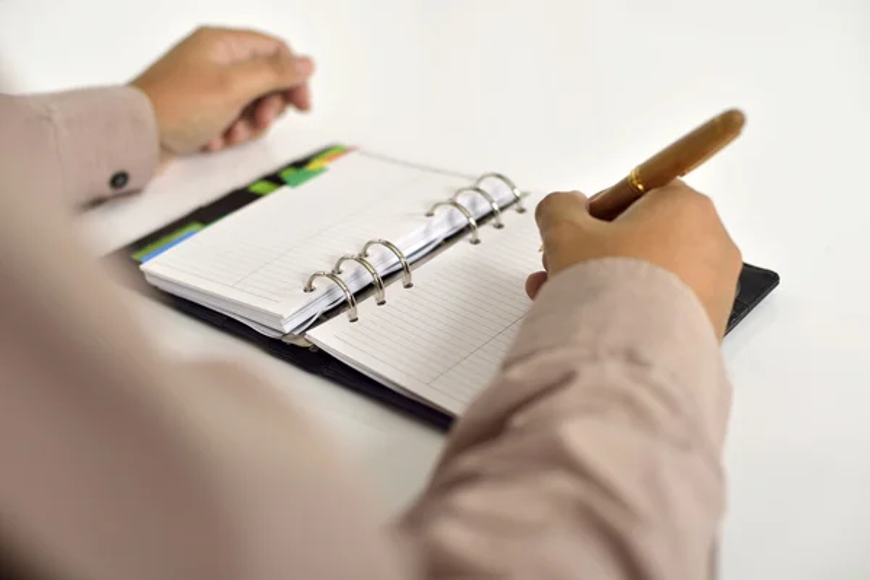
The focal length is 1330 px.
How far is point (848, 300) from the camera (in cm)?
63.0
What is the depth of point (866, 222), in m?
0.684
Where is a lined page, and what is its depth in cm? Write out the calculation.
Position in the image: (311, 237)
Edge pixels: (166, 289), (505, 187)
Apparent span = √((505 - 166)² + (289 - 187)²) = 354 px
Real span ≈ 18.5 cm
Distance from the camera = focal length × real span / apparent span = 1330 × 18.5 / 354 = 69.5 cm
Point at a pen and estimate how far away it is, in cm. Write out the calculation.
Position in the image: (667, 164)
Edge pixels: (541, 247), (744, 116)
Apparent span = √((744 - 541)² + (247 - 116)²) = 242 px
Real span ≈ 10.5 cm
Distance from the camera = focal length × real span / apparent span = 1330 × 10.5 / 242 = 57.7 cm
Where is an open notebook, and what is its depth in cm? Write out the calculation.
Position in the image: (369, 274)
Edge pixels: (131, 251), (763, 297)
Apparent span = √((763 - 131)² + (297 - 251)²) = 634 px
Real span ≈ 31.4 cm
Distance from the camera = focal length × real span / apparent span = 1330 × 31.4 / 634 = 65.9 cm
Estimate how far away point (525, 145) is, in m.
0.808
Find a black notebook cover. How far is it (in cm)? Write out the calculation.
Position in the image: (324, 360)
Edge pixels: (121, 255), (730, 331)
Apparent span = √((730 - 121)² + (331 - 255)²) = 614 px
Real span ≈ 29.7 cm
Distance from the camera = focal length × real span / apparent span = 1330 × 29.7 / 614 = 64.3 cm
